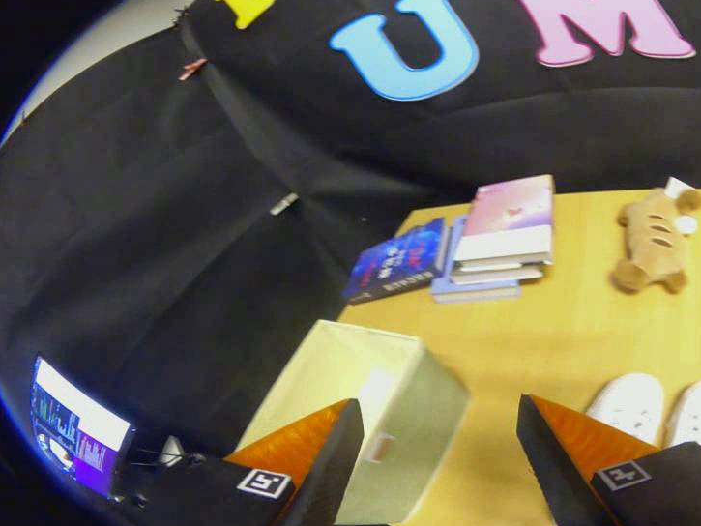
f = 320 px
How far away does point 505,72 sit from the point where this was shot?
It's about 0.494 m away.
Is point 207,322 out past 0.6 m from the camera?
Yes
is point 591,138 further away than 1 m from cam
No
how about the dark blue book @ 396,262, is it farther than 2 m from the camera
No
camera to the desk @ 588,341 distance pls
Somewhere near 0.326 m.
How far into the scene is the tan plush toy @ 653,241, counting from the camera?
Close to 0.298 m.
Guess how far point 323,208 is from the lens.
Around 1.178 m.
